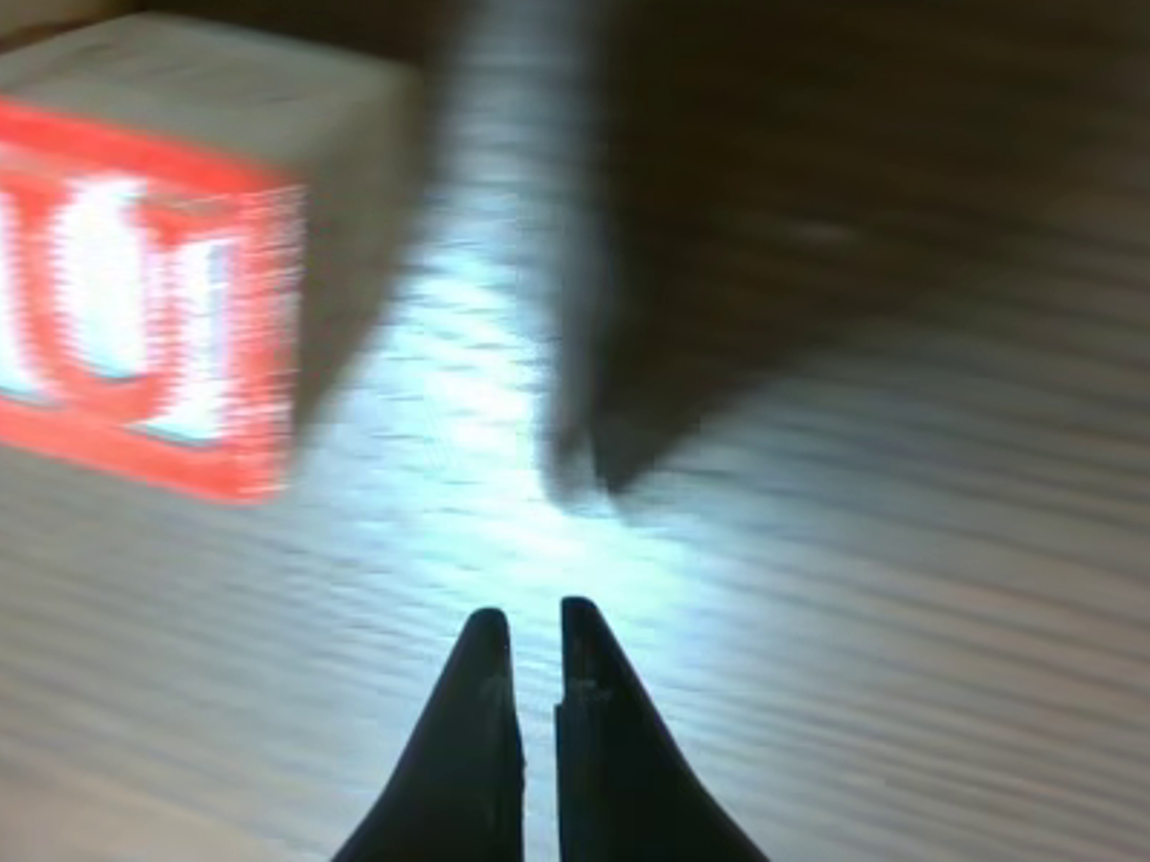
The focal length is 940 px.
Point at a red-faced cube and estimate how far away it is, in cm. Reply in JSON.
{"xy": [165, 157], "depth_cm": 6.4}
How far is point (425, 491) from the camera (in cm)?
11.2
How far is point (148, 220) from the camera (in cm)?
6.6
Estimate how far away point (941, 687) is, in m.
0.11
